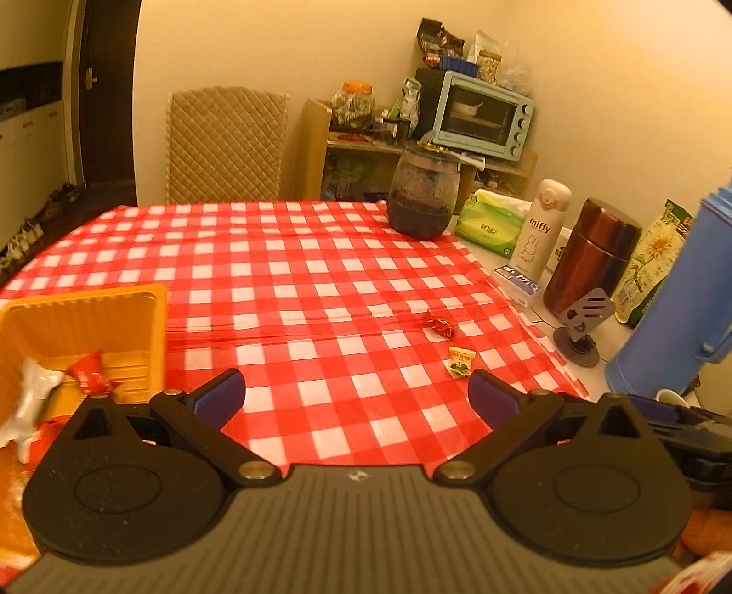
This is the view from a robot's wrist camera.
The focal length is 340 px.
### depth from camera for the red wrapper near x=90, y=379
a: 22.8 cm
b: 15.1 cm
a

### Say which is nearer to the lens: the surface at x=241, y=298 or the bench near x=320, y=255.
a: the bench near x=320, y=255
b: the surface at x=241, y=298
b

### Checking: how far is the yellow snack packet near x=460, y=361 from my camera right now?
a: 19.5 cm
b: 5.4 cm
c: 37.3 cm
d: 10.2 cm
c

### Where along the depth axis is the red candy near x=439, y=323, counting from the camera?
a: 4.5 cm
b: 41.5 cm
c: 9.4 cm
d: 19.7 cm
b

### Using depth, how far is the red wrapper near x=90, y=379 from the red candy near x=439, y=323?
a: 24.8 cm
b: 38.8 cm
b

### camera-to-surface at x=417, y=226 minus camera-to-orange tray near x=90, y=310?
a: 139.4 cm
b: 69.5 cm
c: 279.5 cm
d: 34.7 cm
d

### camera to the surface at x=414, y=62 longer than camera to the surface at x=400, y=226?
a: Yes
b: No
a

